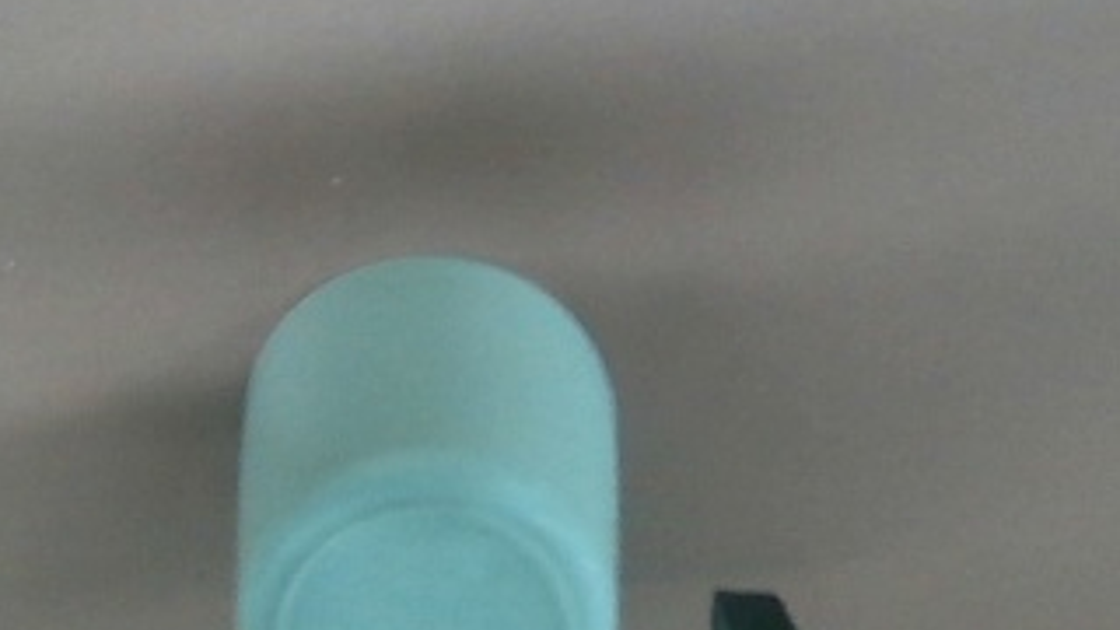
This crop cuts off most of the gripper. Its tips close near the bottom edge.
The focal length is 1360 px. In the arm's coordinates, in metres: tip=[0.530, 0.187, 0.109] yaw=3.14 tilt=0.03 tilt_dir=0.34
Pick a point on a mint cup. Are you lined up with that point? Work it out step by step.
Mint cup: pixel (425, 565)
Where the gripper would land: (343, 517)
Offset right in the image: about 0.012 m
Offset up in the image: about -0.008 m
Image right, in the arm's axes = (cos(yaw), sin(yaw)) = (cos(3.14), sin(3.14)) = (-1.000, 0.002)
Image up, in the arm's axes = (-sin(yaw), cos(yaw)) = (-0.002, -1.000)
Move = offset right * image right + offset up * image up = 0.012 * (-1.000, 0.002) + (-0.008) * (-0.002, -1.000) = (-0.012, 0.008) m
Target = tip + move = (0.530, 0.187) + (-0.012, 0.008) = (0.518, 0.195) m
Length of the move = sqrt((-0.012)^2 + 0.008^2) = 0.014 m
Lined up (within 0.02 m)? 0.014 < 0.02, so yes
